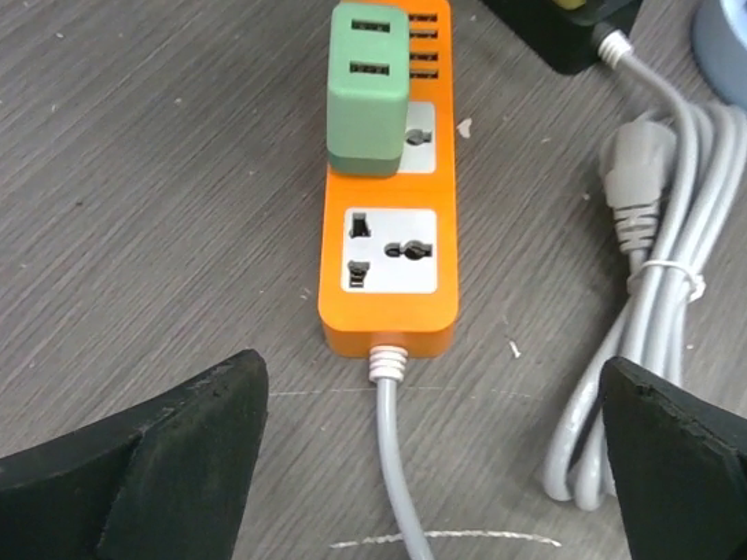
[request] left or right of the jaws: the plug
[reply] left
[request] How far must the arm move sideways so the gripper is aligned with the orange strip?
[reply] left by 1.5 cm
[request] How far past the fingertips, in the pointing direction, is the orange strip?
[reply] about 4.3 cm
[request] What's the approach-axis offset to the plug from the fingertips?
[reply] about 8.2 cm
